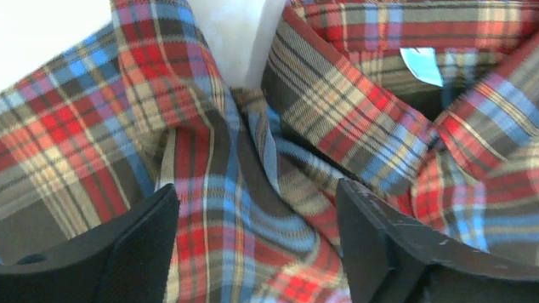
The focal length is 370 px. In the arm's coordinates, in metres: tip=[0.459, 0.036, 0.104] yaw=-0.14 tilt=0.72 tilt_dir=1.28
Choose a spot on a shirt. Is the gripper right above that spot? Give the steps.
Shirt: pixel (485, 151)
Going straight down, the gripper lands at: (254, 175)
Offset right in the picture ≈ 0.138 m
Offset up in the picture ≈ 0.005 m
Picture right, in the arm's axes = (cos(yaw), sin(yaw)) = (cos(-0.14), sin(-0.14)) = (0.990, -0.140)
Picture up, in the arm's axes = (-sin(yaw), cos(yaw)) = (0.140, 0.990)
Move = offset right × picture right + offset up × picture up = 0.138 × (0.990, -0.140) + 0.005 × (0.140, 0.990) = (0.137, -0.014) m
Goal = tip + move = (0.459, 0.036) + (0.137, -0.014) = (0.596, 0.022) m
Distance to move = √(0.137² + (-0.014)²) = 0.138 m
Lined up (within 0.02 m)? 0.138 ≥ 0.02, so no
